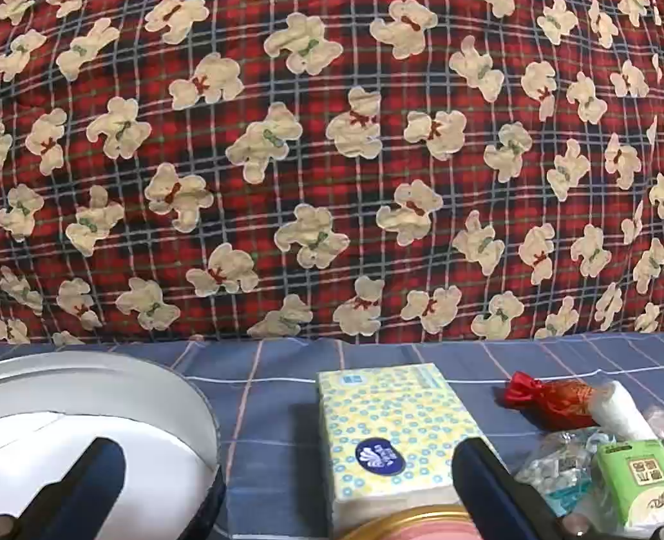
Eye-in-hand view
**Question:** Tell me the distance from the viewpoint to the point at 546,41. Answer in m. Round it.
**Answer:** About 0.40 m

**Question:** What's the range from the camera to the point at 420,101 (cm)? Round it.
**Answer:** About 40 cm

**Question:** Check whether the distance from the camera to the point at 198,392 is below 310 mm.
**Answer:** Yes

